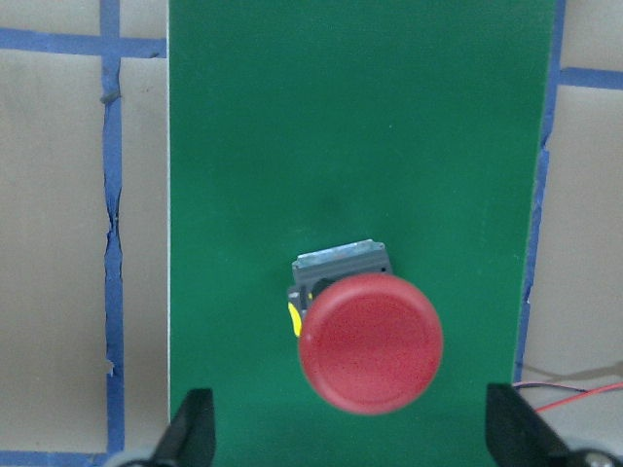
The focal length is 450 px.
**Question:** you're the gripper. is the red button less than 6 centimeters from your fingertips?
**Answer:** Yes

